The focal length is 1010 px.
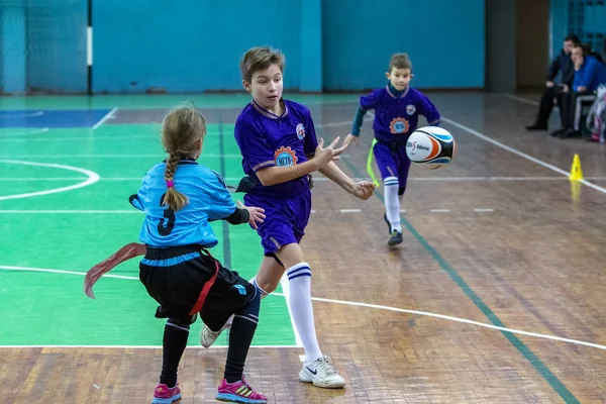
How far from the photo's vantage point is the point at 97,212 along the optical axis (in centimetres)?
1046

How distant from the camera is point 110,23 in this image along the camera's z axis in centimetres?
2620

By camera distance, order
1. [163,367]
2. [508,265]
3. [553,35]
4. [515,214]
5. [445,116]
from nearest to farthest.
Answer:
[163,367] → [508,265] → [515,214] → [445,116] → [553,35]

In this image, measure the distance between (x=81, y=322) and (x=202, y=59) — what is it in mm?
20516

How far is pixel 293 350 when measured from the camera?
19.2ft

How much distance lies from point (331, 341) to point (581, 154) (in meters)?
9.87

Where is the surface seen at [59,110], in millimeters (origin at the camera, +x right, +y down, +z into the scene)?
(-5266, -1973, 21859)

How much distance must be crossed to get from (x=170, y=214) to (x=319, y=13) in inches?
866

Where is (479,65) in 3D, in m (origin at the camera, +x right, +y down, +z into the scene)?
(4.73, -3.67, 27.16)

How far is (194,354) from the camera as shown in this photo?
5.79m

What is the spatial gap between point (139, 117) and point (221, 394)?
624 inches

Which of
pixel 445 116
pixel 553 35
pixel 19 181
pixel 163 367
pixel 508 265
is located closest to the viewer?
pixel 163 367

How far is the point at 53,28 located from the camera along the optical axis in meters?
26.1

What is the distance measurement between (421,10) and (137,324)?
21.6 metres

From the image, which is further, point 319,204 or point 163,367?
point 319,204

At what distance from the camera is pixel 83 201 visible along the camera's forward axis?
11.2 metres

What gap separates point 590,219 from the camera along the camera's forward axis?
9.94 m

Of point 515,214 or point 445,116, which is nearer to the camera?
point 515,214

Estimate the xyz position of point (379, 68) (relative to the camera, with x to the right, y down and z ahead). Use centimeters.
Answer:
(202, -355, 2683)

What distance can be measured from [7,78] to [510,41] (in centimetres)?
1315

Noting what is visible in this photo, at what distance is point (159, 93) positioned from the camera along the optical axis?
26.4 meters

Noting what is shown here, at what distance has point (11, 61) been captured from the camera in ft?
84.4

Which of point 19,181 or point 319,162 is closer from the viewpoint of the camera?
point 319,162
